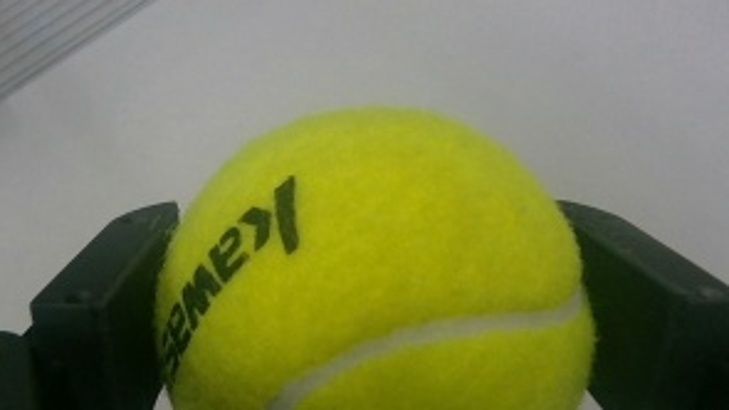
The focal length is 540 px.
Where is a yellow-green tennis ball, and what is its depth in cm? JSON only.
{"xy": [376, 329], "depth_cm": 6.1}
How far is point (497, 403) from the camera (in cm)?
6.4
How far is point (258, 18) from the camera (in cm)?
26.2
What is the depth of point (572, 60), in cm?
22.0
